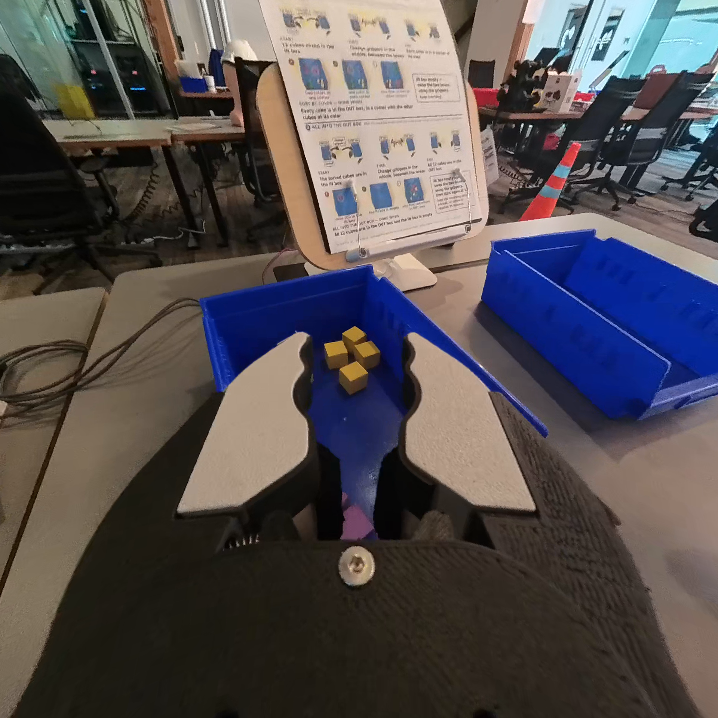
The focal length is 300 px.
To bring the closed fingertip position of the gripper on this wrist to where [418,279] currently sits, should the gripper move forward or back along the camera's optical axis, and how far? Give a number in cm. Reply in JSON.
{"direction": "forward", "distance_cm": 42.1}

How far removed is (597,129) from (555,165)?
0.35 metres

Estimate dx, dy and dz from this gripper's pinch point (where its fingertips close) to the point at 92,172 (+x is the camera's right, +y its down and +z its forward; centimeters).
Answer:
(-132.5, -92.1, 135.8)

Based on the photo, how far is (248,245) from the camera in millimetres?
2263

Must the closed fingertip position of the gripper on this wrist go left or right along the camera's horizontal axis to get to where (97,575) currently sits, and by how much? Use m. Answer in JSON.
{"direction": "left", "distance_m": 0.044}

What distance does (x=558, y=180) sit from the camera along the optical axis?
6.085ft

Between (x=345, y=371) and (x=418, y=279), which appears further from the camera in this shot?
(x=418, y=279)

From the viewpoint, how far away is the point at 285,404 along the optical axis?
3.44 inches

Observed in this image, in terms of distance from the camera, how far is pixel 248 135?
172.2 cm

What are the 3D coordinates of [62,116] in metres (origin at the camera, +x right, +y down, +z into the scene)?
(-4.110, -3.354, 4.173)

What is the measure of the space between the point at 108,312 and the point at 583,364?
676 millimetres

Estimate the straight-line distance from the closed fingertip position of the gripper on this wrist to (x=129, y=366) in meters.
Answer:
0.39

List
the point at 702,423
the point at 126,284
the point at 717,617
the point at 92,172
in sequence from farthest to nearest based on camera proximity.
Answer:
the point at 92,172 > the point at 126,284 > the point at 702,423 > the point at 717,617

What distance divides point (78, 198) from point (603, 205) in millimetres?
4428

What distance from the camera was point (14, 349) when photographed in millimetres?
444

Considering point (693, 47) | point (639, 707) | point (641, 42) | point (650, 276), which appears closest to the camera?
point (639, 707)

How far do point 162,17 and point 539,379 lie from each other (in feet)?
16.67

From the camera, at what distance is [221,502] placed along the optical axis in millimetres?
63

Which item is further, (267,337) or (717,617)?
(267,337)

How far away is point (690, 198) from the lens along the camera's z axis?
3.40 metres

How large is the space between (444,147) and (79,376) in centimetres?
58.5

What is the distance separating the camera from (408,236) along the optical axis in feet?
1.46

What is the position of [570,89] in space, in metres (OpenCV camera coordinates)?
(1.642, -2.095, 2.342)

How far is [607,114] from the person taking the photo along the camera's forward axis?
2.24 metres

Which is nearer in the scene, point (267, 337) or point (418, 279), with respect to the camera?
point (267, 337)

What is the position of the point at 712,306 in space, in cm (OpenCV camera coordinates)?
(46.0, -6.8, 39.2)

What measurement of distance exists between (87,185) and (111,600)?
2192mm
